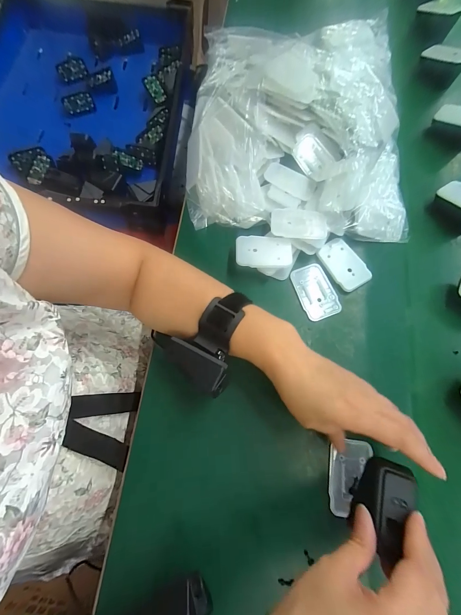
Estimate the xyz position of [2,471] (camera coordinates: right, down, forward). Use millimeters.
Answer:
(-149, 107, 175)

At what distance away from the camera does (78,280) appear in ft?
0.777

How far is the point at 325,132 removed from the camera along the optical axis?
1.208 feet

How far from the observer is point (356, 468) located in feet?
0.895

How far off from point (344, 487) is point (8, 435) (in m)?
0.295

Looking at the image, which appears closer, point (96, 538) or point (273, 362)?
point (273, 362)

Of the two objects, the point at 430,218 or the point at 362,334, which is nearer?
the point at 362,334

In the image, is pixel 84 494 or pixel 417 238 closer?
pixel 84 494

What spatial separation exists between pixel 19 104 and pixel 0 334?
2.542ft

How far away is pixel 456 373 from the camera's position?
1.018ft

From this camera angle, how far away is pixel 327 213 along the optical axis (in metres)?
0.329

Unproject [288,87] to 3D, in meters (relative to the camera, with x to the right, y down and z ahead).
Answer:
(0.071, -0.267, 0.326)

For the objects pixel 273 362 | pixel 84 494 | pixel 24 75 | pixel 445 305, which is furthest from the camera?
pixel 24 75

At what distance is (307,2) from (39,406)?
4.223 feet

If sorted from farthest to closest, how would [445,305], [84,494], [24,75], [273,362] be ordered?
[24,75] → [445,305] → [84,494] → [273,362]

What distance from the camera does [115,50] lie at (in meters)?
0.641

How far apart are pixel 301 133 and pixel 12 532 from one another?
490 mm

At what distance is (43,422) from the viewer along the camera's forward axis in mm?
195

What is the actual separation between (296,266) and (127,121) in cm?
55.9

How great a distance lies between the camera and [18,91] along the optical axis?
2.101 ft

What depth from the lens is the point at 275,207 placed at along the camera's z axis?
34.2 cm

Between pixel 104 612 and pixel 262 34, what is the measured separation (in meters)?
0.681

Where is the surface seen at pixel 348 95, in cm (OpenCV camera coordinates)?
(14.7, -26.5, 33.3)
